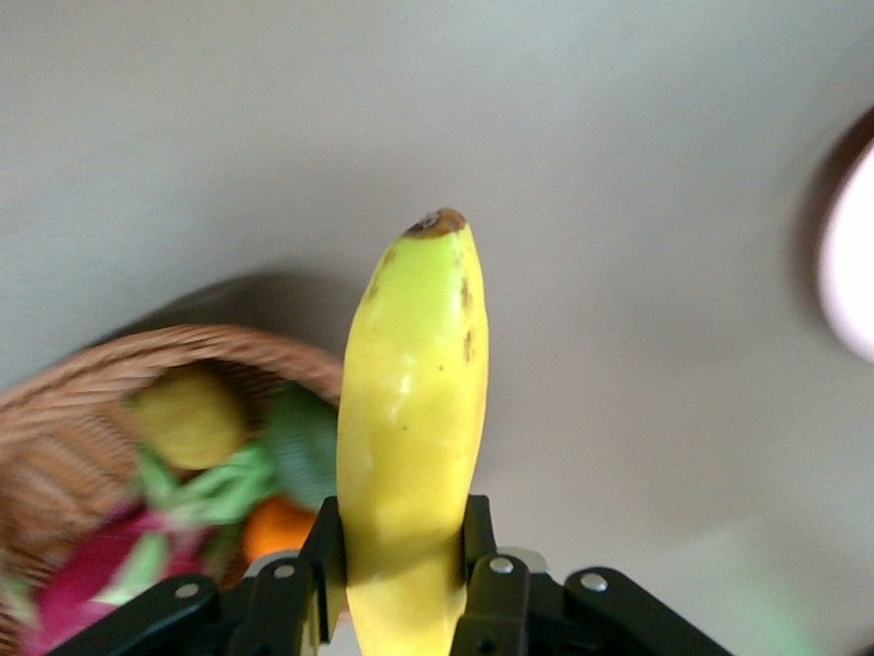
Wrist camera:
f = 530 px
Query: i wonder if the yellow-green fruit @ 193,417 is wider than 4 centimeters
(yes/no)
Result: yes
Query: Does the yellow-green fruit @ 193,417 or the banana sit farther from the camera?
Result: the yellow-green fruit
